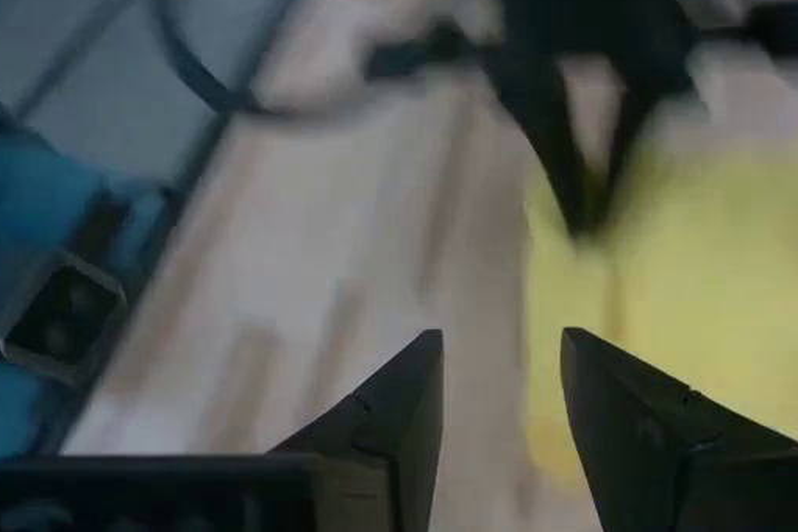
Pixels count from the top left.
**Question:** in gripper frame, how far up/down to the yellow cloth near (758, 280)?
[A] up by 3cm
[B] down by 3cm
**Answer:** B

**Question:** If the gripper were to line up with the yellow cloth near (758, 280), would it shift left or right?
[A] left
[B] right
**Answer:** B

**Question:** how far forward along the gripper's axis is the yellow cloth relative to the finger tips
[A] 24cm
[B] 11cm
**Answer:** B

